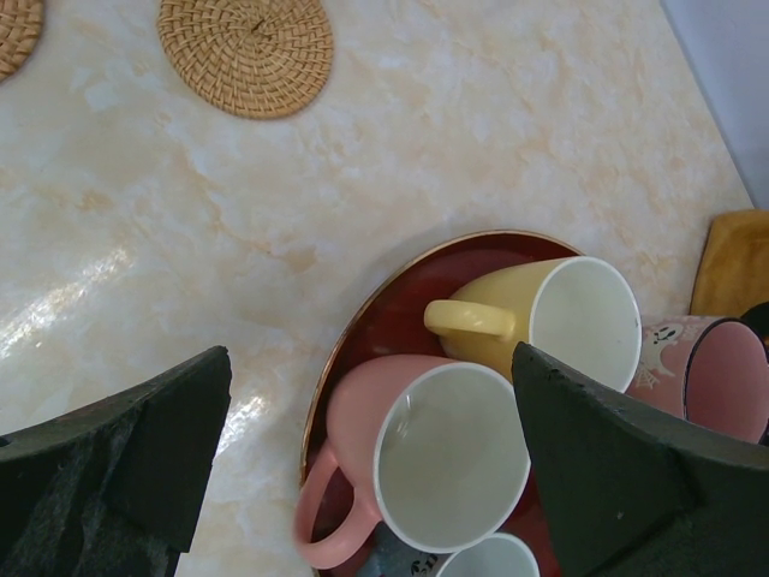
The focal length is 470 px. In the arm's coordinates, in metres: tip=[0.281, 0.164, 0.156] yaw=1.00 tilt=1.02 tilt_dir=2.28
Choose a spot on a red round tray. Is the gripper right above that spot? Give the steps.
Red round tray: at (385, 301)
Spot straight below the gripper: (271, 343)
Gap right in the image ≈ 0.067 m
Gap up in the image ≈ 0.027 m
Image right, in the arm's axes = (cos(yaw), sin(yaw)) = (cos(1.00), sin(1.00)) = (0.540, 0.841)
Image up, in the arm's axes = (-sin(yaw), cos(yaw)) = (-0.841, 0.540)
Move = gap right × image right + gap up × image up = 0.067 × (0.540, 0.841) + 0.027 × (-0.841, 0.540) = (0.013, 0.071) m
Target = tip + move = (0.281, 0.164) + (0.013, 0.071) = (0.294, 0.235) m
Distance to move = √(0.013² + 0.071²) = 0.072 m
Lined up (within 0.02 m)? 0.072 ≥ 0.02, so no
